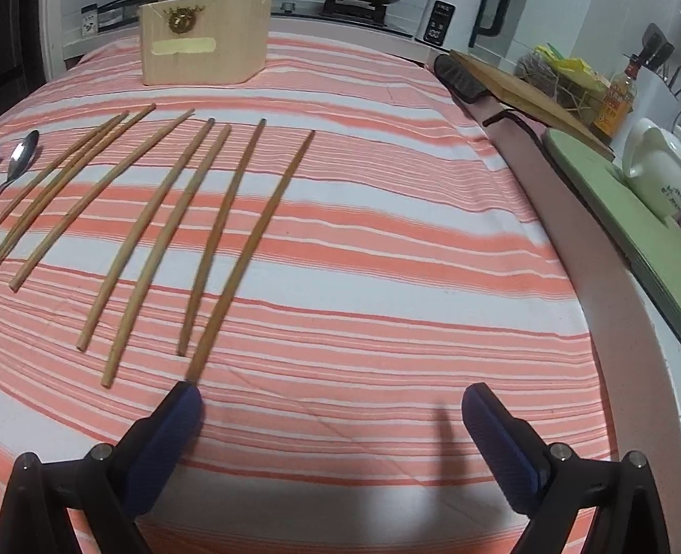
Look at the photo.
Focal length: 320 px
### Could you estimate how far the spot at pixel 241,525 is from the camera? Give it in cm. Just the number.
8.4

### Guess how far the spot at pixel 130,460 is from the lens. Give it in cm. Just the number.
5.8

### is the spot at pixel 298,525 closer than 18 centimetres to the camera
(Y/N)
Y

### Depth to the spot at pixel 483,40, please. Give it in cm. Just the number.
65.4

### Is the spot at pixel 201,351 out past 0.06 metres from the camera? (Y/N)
Y

